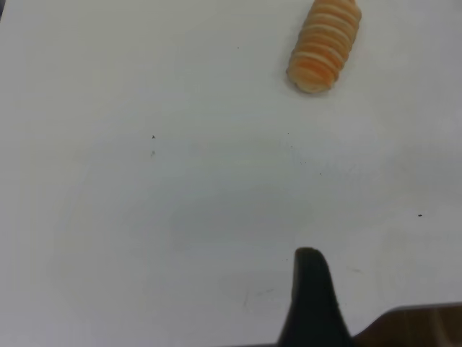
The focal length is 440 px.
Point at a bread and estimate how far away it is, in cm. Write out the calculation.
Location: (330, 25)
Endpoints: (300, 34), (348, 53)
Size in pixels = √((348 − 300)² + (53 − 34)²) = 52 px
True size ≈ 6.1 cm
Depth = focal length × true size / size in pixels = 440 × 6.1 / 52 = 51.6 cm
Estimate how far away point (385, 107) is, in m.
0.514
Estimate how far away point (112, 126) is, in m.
0.517
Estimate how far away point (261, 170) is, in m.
0.484
